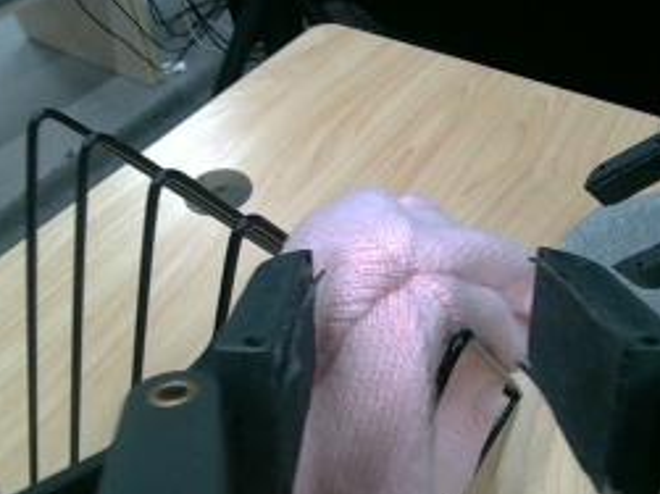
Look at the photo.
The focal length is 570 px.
<question>The surface at [624, 374] or the surface at [311, 22]: which one is farther away from the camera?</question>
<answer>The surface at [311, 22].</answer>
<question>Quick one: depth of the surface at [109, 298]?</question>
<answer>36.5 cm.</answer>
<question>I want to know how far the surface at [43, 132] is from the camera.</question>
<answer>149.7 cm.</answer>
<question>How much distance lies between the surface at [311, 22] and the surface at [214, 245], point to point?</question>
<answer>121.2 cm.</answer>
